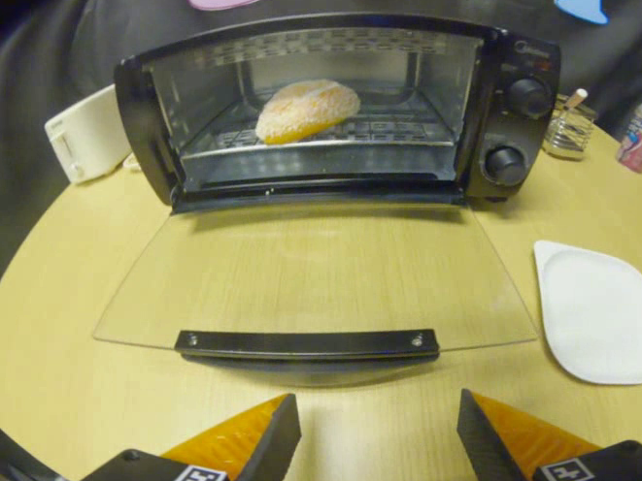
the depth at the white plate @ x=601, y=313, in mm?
177
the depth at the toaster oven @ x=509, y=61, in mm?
163
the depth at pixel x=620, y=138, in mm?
587
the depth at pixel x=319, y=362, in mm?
180
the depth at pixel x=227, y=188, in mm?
283
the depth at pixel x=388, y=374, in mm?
175
